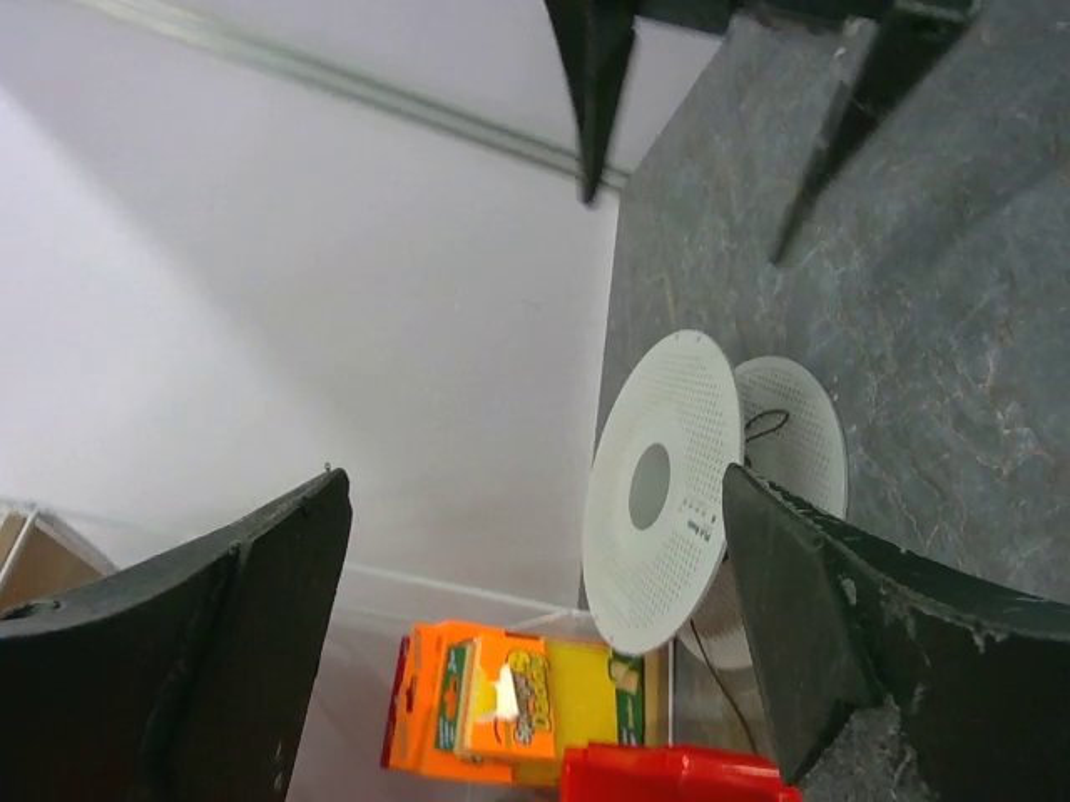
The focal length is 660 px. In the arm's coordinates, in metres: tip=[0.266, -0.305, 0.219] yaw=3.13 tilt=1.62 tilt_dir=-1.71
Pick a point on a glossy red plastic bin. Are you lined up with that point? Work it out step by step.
Glossy red plastic bin: at (599, 772)
Spot straight below the gripper: right of the picture
Gap right in the picture ≈ -0.261 m
Gap up in the picture ≈ 0.035 m
Picture right, in the arm's axes = (cos(yaw), sin(yaw)) = (cos(3.13), sin(3.13)) = (-1.000, 0.012)
Picture up, in the arm's axes = (-sin(yaw), cos(yaw)) = (-0.012, -1.000)
Move = gap right · picture right + gap up · picture up = -0.261 · (-1.000, 0.012) + 0.035 · (-0.012, -1.000) = (0.261, -0.038) m
New position = tip + move = (0.266, -0.305) + (0.261, -0.038) = (0.527, -0.343) m
Distance to move = √(0.261² + (-0.038)²) = 0.264 m
Lined up (within 0.02 m)? 0.264 ≥ 0.02, so no
